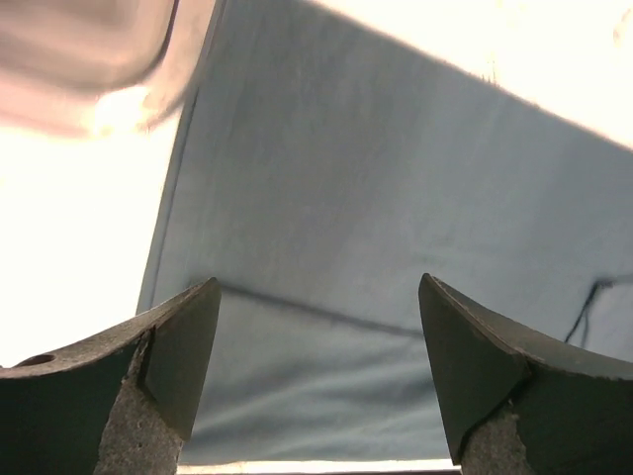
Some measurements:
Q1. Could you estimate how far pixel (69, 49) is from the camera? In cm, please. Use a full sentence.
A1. Pixel (69, 49) is at a depth of 18.8 centimeters.

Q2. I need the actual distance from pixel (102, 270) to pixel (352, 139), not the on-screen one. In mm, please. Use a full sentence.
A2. As the crow flies, pixel (102, 270) to pixel (352, 139) is 173 millimeters.

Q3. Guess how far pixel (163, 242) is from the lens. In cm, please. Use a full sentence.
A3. From where the picture was taken, pixel (163, 242) is about 23.6 centimeters away.

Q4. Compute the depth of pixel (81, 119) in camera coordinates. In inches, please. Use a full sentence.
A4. The estimated depth of pixel (81, 119) from the camera is 7.9 inches.

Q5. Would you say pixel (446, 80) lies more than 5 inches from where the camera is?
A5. Yep

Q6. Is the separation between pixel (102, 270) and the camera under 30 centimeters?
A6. Yep

